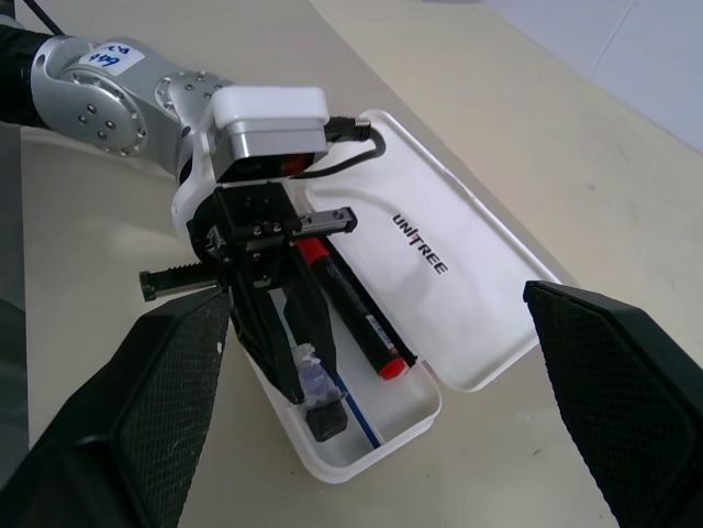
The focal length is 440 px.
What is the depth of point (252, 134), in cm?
16.0
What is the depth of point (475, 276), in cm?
26.8
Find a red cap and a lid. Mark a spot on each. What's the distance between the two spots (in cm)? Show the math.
Red cap: pixel (393, 369), depth ≈ 25.8 cm
Lid: pixel (441, 264), depth ≈ 27.7 cm
Offset in the image plane ≈ 7.0 cm
Depth offset = 27.7 - 25.8 = 1.9 cm
Total distance = sqrt(offset in the image plane^2 + depth offset^2) = sqrt(7.0^2 + 1.9^2) = 7.3 cm
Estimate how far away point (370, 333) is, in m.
0.265
